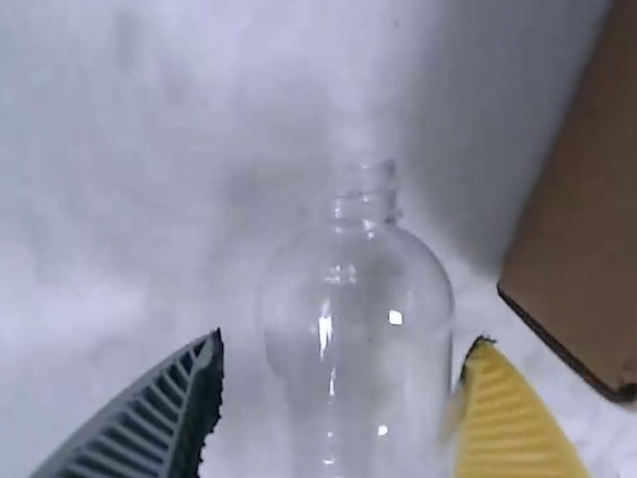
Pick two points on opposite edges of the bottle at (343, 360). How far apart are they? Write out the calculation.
Actual size ≈ 4.5 cm
Edge pixels: (269, 360), (450, 360)
Size in pixels = 450 − 269 = 181 px
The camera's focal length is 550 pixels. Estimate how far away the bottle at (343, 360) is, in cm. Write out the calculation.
Distance from the camera = focal length × actual size ÷ size in pixels = 550 × 4.5 ÷ 181 = 13.7 cm
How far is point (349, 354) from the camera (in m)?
0.134
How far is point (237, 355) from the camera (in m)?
0.142
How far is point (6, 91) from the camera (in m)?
0.121
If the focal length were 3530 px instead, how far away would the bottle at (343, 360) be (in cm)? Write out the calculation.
Distance from the camera = focal length × actual size ÷ size in pixels = 3530 × 4.5 ÷ 181 = 87.8 cm
